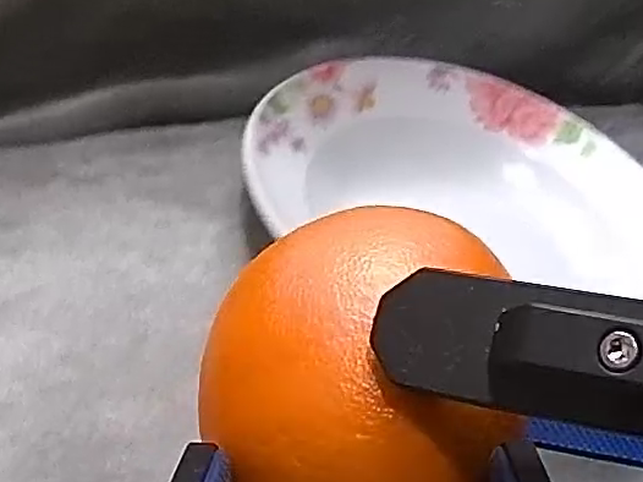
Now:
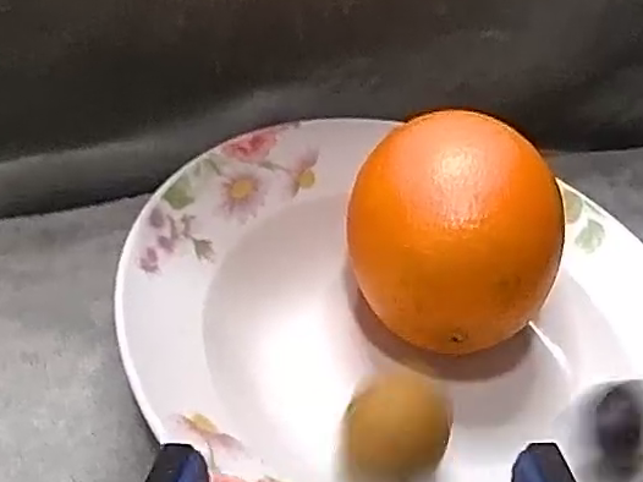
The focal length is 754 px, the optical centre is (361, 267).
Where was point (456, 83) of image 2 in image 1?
[474, 41]
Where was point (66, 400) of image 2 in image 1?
[197, 253]
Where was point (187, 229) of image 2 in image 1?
[286, 129]
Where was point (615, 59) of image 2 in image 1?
[599, 28]
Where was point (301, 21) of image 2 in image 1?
out of view
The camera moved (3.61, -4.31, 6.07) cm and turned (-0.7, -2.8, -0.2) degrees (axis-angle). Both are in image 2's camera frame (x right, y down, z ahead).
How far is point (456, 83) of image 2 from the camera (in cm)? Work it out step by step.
Match in image 1: (474, 41)
Lens distortion: too large to triangulate
Depth ≈ 29.9 cm
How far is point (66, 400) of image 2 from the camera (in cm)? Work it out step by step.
Match in image 1: (197, 253)
Lens distortion: too large to triangulate
Depth ≈ 18.8 cm
